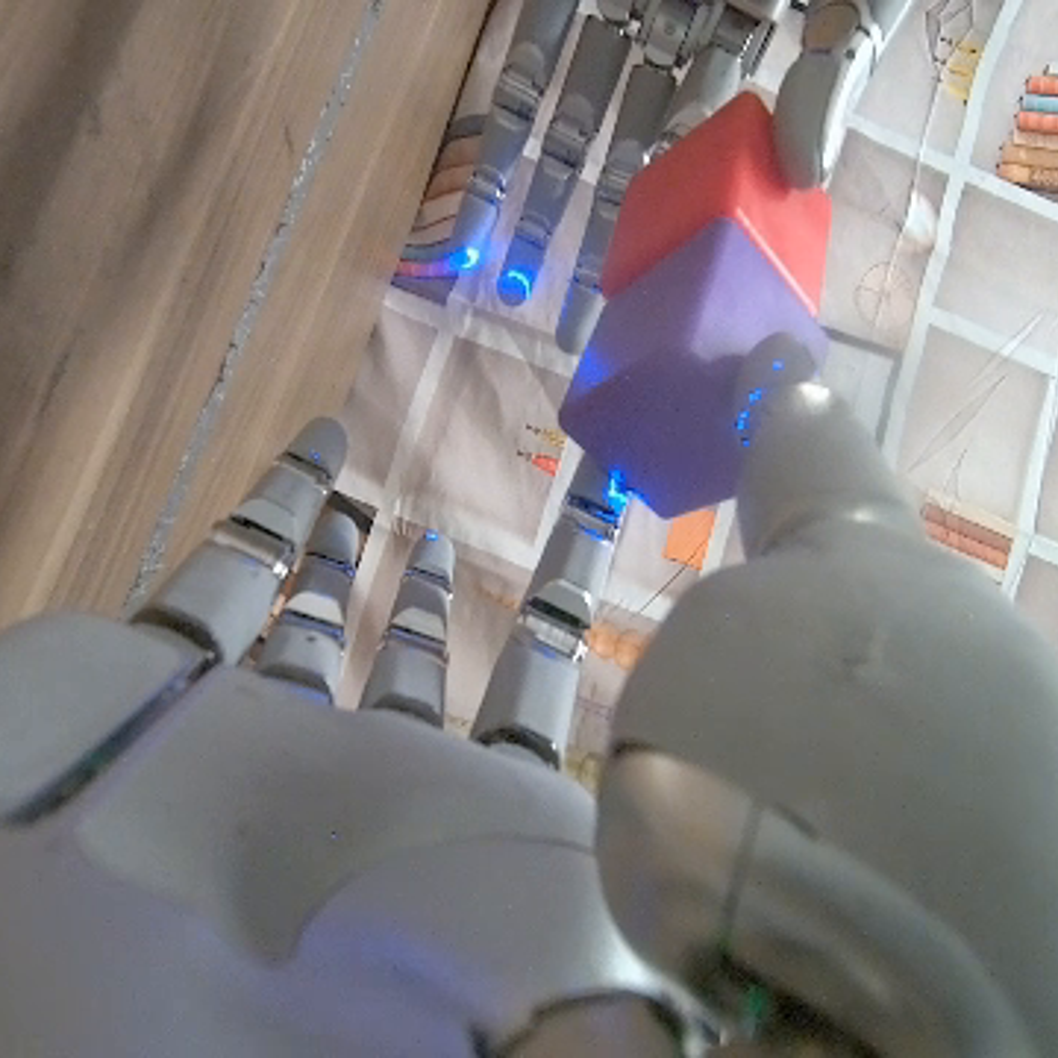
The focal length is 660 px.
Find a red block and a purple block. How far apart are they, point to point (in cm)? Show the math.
Red block: at (724, 186), depth ≈ 13.5 cm
Purple block: at (650, 407), depth ≈ 13.4 cm
Gap in the image plane ≈ 4.5 cm
Depth gap = 13.5 − 13.4 = 0.1 cm
Total distance = √(gap in the image plane² + depth gap²) = √(4.5² + 0.1²) = 4.5 cm
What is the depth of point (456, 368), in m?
0.622
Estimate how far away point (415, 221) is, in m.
0.633
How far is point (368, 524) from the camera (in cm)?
59.7
